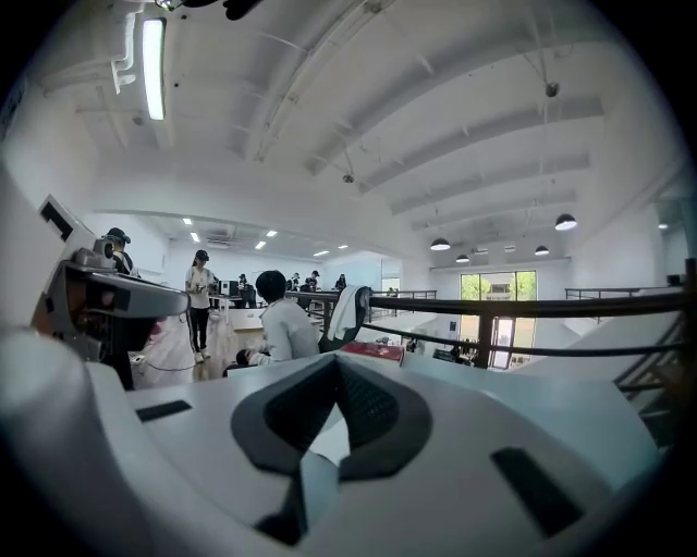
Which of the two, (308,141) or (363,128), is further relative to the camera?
(308,141)

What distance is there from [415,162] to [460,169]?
1245 mm

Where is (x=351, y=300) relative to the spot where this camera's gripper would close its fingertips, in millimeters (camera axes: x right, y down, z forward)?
(87, 125, 1126)

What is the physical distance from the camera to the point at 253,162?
2.653 meters

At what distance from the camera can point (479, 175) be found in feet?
9.969

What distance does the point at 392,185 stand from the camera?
160.51 inches

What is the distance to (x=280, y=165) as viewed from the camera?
9.977ft

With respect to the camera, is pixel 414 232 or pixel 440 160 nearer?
pixel 440 160

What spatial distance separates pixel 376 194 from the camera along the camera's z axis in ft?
14.880

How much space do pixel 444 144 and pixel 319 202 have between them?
3.025 meters

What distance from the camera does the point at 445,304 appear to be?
2.757 ft

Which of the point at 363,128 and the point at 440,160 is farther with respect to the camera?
the point at 440,160

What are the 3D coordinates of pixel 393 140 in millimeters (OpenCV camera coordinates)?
(1044, -2692, 2591)

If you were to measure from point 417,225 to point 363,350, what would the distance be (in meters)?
6.306

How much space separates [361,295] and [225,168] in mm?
3369

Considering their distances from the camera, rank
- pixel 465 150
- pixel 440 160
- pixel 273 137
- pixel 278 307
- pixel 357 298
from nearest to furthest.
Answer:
1. pixel 278 307
2. pixel 357 298
3. pixel 273 137
4. pixel 465 150
5. pixel 440 160

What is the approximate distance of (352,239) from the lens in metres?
4.240

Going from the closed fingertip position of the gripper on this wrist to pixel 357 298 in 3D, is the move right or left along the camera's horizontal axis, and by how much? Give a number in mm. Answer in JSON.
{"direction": "right", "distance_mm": 137}

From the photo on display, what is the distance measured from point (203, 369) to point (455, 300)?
2.837 m

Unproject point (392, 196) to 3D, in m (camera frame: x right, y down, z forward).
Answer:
(1.589, -2.484, 4.588)

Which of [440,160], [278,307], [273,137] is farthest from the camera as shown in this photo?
[440,160]

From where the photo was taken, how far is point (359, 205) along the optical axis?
14.528 ft

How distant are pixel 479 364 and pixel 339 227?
3825 millimetres

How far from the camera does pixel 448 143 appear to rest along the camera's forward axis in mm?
2385

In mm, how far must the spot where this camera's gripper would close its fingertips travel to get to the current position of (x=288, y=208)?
3582

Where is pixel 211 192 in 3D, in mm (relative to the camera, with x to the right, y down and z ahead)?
(-2262, -1506, 2248)

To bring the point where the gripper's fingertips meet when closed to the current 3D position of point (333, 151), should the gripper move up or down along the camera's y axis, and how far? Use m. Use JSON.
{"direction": "up", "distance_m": 2.513}
